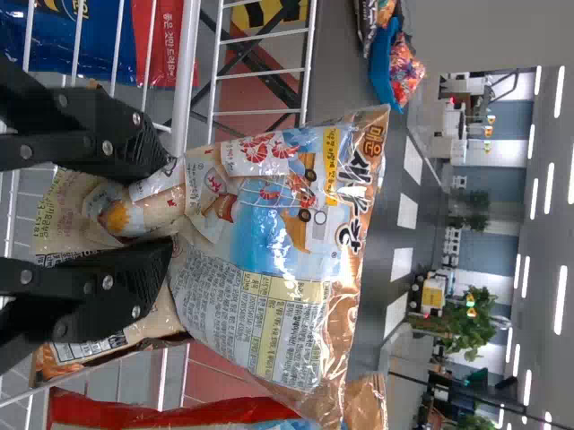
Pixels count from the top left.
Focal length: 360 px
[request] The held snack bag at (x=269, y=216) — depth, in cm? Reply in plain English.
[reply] The held snack bag at (x=269, y=216) sits 15.4 cm from the camera.
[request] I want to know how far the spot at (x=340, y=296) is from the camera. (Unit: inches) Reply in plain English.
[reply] The depth of the spot at (x=340, y=296) is 6.4 in.
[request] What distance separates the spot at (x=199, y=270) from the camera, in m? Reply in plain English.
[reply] The distance between the lens and the spot at (x=199, y=270) is 0.165 m.
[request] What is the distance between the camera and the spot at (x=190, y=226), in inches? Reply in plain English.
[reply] The spot at (x=190, y=226) appears at a camera distance of 6.7 in.
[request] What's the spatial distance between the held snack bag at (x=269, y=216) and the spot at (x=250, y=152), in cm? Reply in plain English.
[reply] Measured in 3D, the distance from the held snack bag at (x=269, y=216) to the spot at (x=250, y=152) is 3.2 cm.
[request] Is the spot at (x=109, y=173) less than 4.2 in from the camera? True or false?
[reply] false
